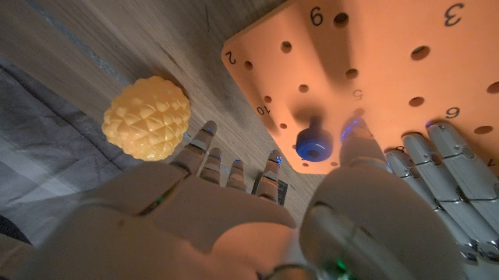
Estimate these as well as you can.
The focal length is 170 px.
<question>Does the peg near (313, 144) measure less than 20 millimeters from side to side?</question>
<answer>no</answer>
<question>The ball near (148, 117) and the peg near (313, 144): which one is nearer to the camera? Reply in plain English.</question>
<answer>the peg</answer>
